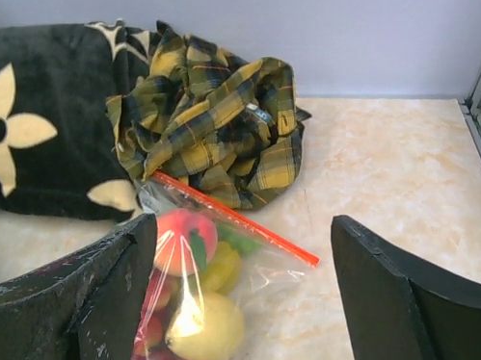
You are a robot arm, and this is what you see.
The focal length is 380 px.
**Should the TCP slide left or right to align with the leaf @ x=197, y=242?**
For the leaf @ x=197, y=242, it's left.

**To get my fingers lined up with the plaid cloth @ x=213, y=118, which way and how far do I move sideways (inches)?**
1.9 in to the left or so.

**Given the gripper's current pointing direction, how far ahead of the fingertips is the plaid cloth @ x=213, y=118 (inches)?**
11.3 in more.

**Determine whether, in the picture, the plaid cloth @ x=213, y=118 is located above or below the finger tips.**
The plaid cloth @ x=213, y=118 appears above the finger tips in the picture.

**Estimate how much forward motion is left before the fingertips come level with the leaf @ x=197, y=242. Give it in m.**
About 0.122 m.

